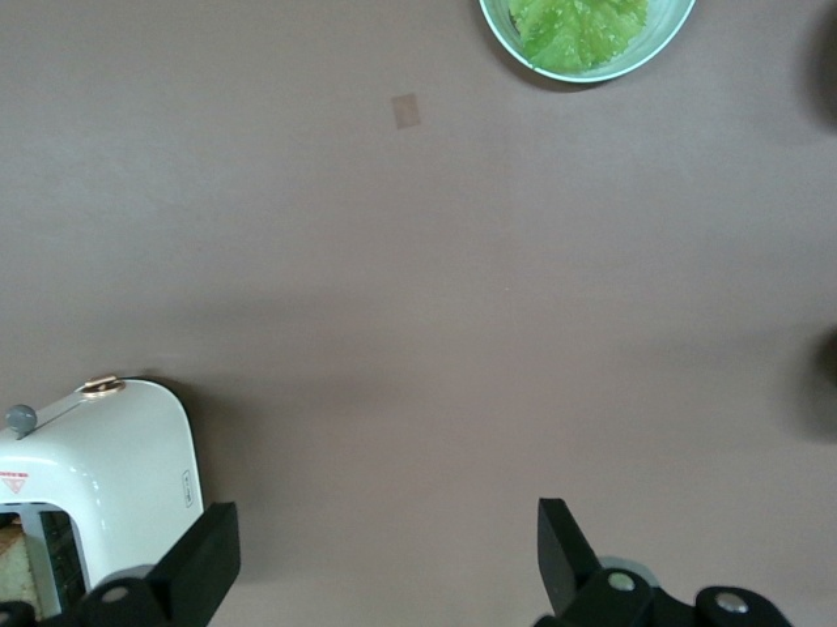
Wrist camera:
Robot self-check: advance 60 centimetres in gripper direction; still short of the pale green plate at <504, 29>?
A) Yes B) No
B
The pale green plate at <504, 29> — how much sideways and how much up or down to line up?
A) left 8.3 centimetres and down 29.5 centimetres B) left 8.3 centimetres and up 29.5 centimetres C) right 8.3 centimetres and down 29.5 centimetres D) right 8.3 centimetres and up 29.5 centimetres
D
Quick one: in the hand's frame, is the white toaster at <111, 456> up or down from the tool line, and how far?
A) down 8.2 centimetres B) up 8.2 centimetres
A
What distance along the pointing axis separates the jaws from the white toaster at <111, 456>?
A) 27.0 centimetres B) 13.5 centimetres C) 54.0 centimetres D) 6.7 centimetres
A
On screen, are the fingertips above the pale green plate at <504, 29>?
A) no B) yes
A
